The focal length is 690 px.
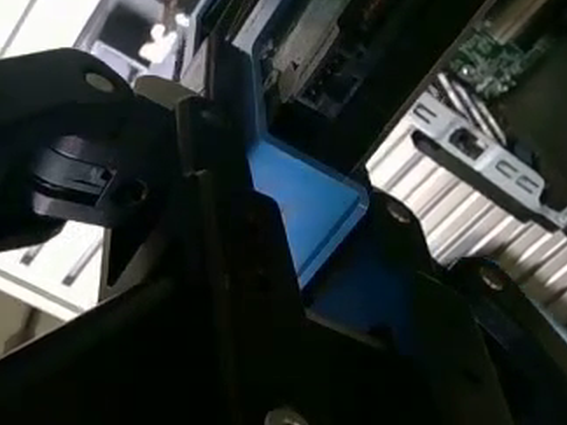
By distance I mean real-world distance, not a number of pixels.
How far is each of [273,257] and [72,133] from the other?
3.5 cm

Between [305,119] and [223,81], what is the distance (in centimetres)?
1.9

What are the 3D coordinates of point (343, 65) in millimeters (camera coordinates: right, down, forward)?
(12, -30, 138)

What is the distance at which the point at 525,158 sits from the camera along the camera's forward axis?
0.346 metres

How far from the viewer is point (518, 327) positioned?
11.1 centimetres

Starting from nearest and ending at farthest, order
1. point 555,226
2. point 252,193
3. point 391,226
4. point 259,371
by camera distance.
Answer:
point 259,371 → point 252,193 → point 391,226 → point 555,226

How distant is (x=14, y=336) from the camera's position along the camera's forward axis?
0.806 m

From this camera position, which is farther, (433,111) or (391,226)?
(433,111)

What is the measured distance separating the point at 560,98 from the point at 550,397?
35.9cm

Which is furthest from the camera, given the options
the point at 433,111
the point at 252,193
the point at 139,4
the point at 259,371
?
the point at 139,4

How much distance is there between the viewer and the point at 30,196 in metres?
0.100

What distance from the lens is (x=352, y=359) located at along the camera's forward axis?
0.293 feet

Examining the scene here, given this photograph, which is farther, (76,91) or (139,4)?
(139,4)

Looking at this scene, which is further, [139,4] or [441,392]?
[139,4]

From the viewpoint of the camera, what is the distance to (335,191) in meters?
0.125

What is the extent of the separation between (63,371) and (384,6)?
9.5cm

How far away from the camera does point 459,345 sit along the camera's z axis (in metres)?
0.094

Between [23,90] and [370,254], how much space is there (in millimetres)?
60

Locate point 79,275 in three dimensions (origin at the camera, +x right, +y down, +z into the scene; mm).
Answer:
(-173, 53, 588)

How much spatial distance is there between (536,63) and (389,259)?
1.344 ft

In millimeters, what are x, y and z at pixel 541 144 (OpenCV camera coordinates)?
(152, -41, 416)

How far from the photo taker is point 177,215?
0.095m

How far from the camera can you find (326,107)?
0.459 ft
